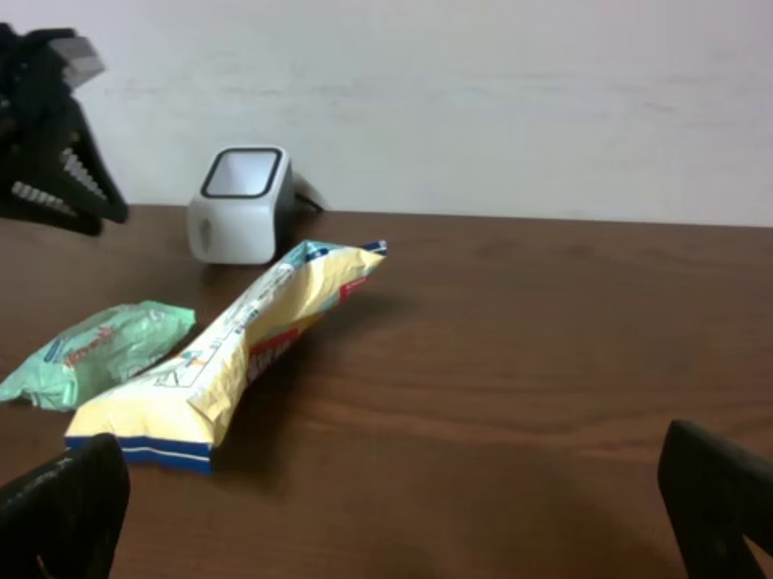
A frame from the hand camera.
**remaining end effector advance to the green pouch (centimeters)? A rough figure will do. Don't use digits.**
twenty-four centimetres

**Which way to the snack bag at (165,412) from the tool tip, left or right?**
left

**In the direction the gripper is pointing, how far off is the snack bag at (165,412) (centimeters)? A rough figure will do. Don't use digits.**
thirteen centimetres

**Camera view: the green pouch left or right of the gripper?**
left

